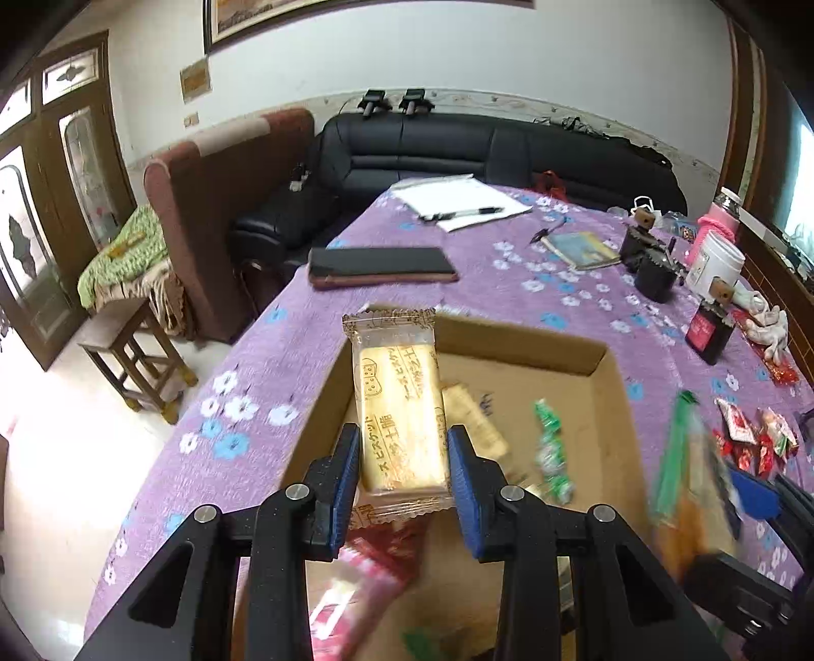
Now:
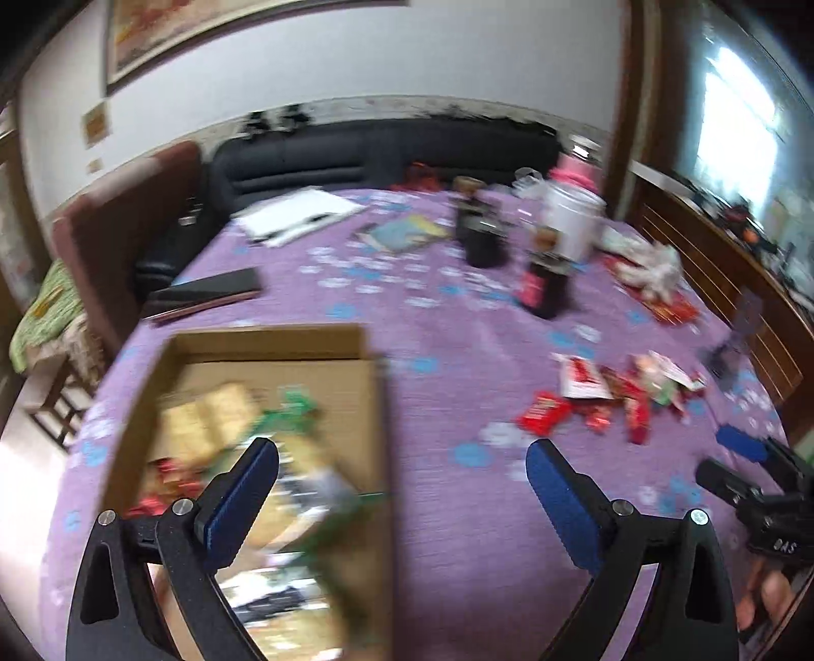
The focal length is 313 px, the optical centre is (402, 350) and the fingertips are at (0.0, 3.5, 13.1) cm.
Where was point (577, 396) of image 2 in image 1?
[738, 439]
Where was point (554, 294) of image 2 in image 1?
[717, 342]
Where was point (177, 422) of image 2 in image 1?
[383, 416]
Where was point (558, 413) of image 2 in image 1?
[723, 450]
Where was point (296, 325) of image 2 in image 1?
[538, 329]
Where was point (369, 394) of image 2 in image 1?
[618, 417]
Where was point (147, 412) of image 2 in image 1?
[337, 401]
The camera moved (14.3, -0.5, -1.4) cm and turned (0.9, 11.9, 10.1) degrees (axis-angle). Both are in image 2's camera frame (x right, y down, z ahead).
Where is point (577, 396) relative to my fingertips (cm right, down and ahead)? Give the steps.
Match in image 1: (738, 439)
Lens distortion: too large to triangulate
Depth ≈ 22.2 cm
Right of the camera ≈ 14.1 cm
Down from the camera ≈ 3.7 cm
Offset = (right, down, depth) − fingertips = (14.1, 3.7, 22.2) − (0.0, 3.5, 13.1) = (14.1, 0.2, 9.1) cm
Would closing now pinch that exact spot? no
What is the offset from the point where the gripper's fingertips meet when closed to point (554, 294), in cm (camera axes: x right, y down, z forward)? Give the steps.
Match in image 1: (717, 342)
Lens distortion: too large to triangulate
Depth ≈ 29.9 cm
Right of the camera ≈ 16.0 cm
Down from the camera ≈ -5.9 cm
Offset = (right, down, depth) − fingertips = (16.0, -5.9, 29.9) − (0.0, 3.5, 13.1) = (16.0, -9.4, 16.8) cm
Would closing now pinch that exact spot? no
